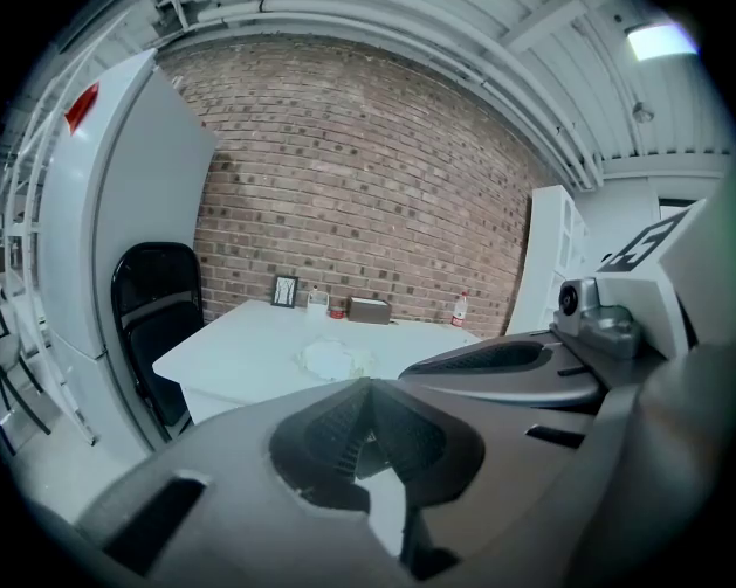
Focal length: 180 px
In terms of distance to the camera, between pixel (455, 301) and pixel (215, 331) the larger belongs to pixel (455, 301).
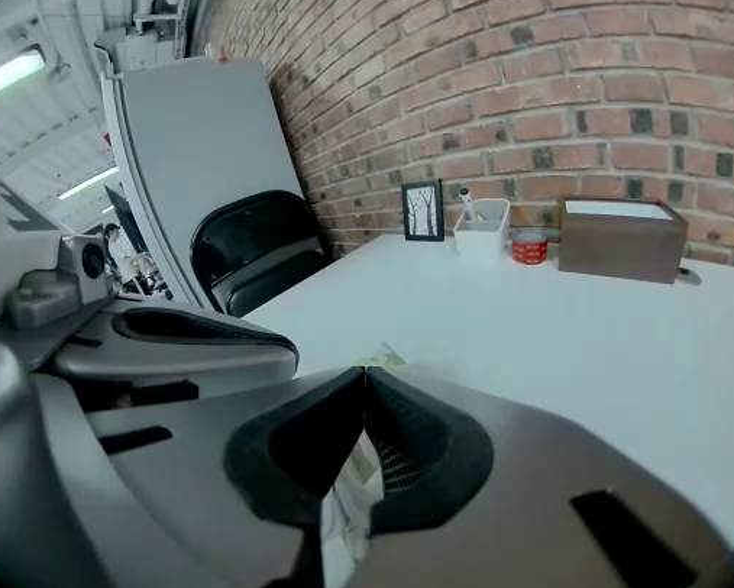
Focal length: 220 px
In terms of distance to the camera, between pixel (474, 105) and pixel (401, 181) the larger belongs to pixel (401, 181).
